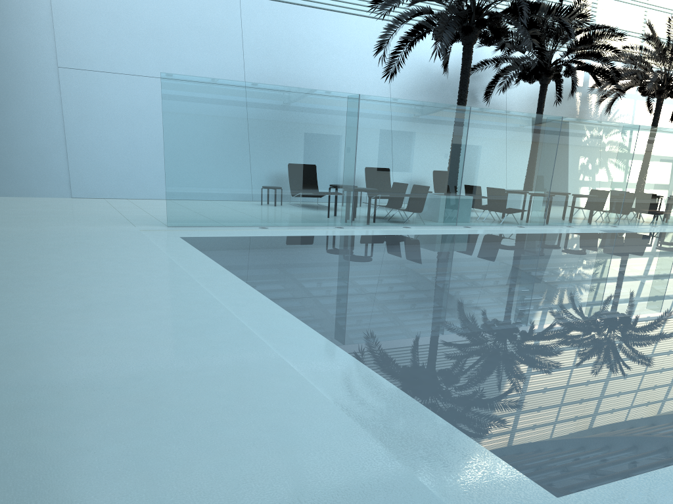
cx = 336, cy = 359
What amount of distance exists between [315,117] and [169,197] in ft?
10.9

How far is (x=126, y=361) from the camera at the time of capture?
13.2 feet

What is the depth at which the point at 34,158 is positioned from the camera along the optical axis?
14.8 metres

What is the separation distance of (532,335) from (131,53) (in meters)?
14.9

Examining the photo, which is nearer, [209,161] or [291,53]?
[209,161]

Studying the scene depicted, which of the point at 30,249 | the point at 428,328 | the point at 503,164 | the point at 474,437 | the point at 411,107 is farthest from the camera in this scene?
the point at 503,164

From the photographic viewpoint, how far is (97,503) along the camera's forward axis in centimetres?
244

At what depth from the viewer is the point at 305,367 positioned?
4.19 meters

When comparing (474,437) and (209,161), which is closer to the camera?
(474,437)

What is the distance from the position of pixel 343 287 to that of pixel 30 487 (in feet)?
15.9

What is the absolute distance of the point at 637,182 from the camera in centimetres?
1597

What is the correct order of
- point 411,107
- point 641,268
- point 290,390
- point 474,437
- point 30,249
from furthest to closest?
1. point 411,107
2. point 641,268
3. point 30,249
4. point 290,390
5. point 474,437

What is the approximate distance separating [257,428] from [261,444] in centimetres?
19

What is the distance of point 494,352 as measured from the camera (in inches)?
191

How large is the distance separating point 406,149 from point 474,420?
33.7 ft

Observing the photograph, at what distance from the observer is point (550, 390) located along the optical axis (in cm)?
407

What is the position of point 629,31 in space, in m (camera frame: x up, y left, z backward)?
(13.46, -12.05, -23.58)

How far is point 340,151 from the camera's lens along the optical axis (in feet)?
38.9

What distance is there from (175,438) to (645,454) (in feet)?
8.53

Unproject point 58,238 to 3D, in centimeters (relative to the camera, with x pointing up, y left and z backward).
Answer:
(187, 432, -890)

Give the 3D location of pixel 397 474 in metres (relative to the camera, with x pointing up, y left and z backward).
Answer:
(-0.57, -0.30, -2.80)

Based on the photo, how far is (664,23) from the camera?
2439cm

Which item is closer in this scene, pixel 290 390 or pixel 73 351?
pixel 290 390
